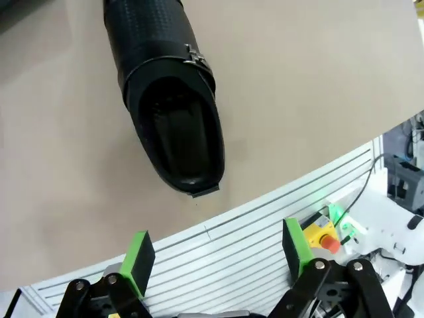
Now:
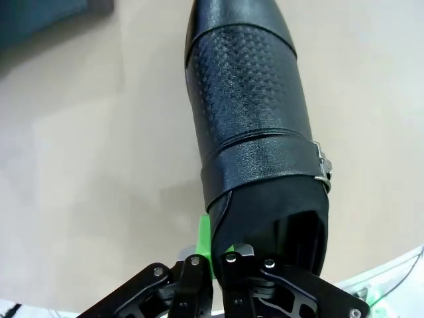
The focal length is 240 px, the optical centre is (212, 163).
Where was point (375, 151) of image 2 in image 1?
[288, 57]
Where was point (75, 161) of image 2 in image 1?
[35, 114]
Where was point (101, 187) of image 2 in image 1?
[60, 131]
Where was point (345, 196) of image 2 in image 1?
[269, 98]
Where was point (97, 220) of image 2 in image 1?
[61, 164]
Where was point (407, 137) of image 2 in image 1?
[317, 44]
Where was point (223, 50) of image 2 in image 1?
out of view
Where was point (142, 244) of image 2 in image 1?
[103, 174]
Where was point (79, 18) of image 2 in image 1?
out of view
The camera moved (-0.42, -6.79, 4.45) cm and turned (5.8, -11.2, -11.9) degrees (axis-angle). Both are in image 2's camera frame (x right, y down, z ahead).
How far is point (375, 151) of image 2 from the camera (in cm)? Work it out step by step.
In image 1: (288, 57)
Lens distortion: too large to triangulate
Depth by eye ≈ 22.4 cm
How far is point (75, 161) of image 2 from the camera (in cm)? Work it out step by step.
In image 1: (35, 114)
Lens distortion: too large to triangulate
Depth by eye ≈ 22.3 cm
